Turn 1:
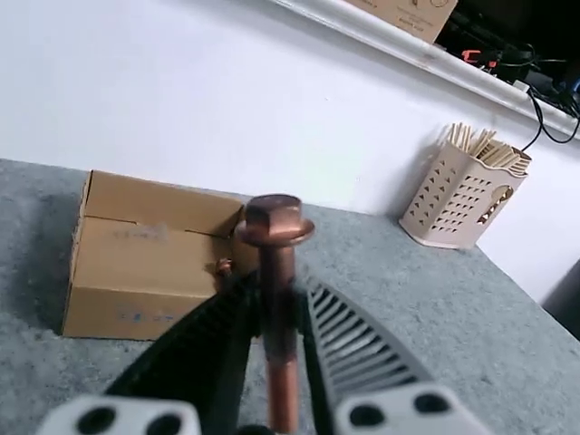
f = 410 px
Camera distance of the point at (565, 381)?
46.8cm
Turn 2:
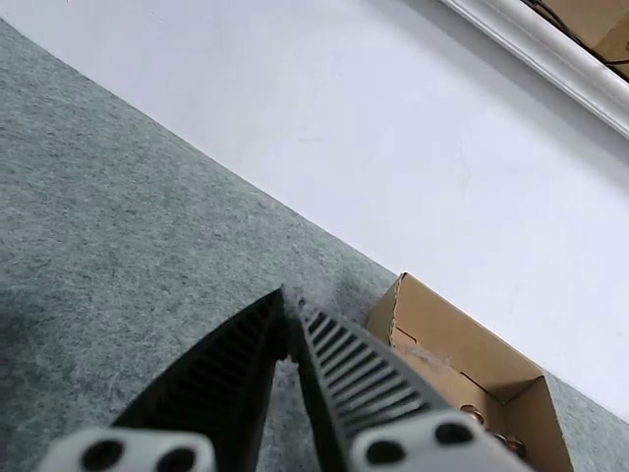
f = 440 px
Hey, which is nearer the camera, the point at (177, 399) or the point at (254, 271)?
the point at (177, 399)
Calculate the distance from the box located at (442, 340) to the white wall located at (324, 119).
23.7cm
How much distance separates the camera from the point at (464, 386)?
39.2cm
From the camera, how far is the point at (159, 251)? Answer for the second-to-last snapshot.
39.0cm
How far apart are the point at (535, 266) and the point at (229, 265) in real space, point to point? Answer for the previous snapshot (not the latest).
79.5cm
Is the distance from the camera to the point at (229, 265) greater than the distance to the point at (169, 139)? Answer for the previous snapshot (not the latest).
no
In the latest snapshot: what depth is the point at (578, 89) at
37.9cm
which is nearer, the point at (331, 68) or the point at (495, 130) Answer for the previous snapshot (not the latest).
the point at (331, 68)
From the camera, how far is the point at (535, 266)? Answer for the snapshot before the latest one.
90.6cm
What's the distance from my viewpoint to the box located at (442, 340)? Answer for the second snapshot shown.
39.9cm
